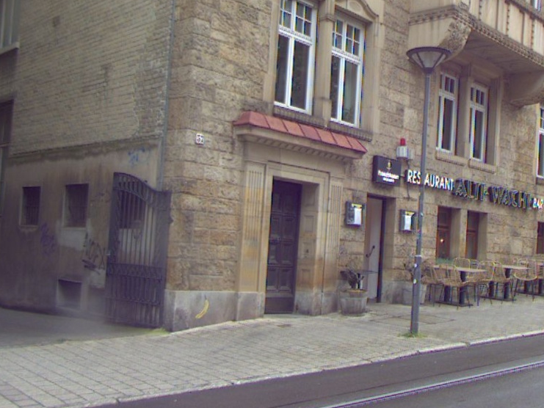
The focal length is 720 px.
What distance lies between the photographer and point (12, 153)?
15.5 metres

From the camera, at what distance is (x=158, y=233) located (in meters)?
10.9

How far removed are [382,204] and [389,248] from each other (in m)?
0.88

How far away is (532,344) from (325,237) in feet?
14.0

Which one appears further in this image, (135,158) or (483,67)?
(483,67)

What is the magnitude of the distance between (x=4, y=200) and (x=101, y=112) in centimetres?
412

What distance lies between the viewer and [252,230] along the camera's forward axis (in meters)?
11.8

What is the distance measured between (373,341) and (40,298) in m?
7.01

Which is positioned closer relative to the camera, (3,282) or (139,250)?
(139,250)

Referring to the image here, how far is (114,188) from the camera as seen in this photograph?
1202 centimetres

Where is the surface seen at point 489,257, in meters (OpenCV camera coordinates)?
(4.70, 1.13, 15.47)

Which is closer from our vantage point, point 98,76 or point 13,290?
point 98,76

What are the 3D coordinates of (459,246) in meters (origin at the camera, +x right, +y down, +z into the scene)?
(4.42, 0.95, 16.80)

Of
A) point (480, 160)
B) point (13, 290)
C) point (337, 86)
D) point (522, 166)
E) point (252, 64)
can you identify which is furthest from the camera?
point (522, 166)

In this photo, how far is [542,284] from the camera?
59.8 ft

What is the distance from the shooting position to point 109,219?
11877 millimetres

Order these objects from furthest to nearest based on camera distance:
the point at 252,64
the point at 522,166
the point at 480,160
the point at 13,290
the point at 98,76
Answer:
the point at 522,166 > the point at 480,160 > the point at 13,290 > the point at 98,76 > the point at 252,64

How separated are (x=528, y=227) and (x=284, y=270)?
9201 mm

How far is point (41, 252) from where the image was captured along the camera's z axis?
13.9 meters

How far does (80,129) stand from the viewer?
43.8 ft

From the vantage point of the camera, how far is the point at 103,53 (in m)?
12.8

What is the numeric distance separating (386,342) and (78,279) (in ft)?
18.9

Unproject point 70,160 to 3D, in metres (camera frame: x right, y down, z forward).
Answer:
(-3.68, -0.77, 13.36)
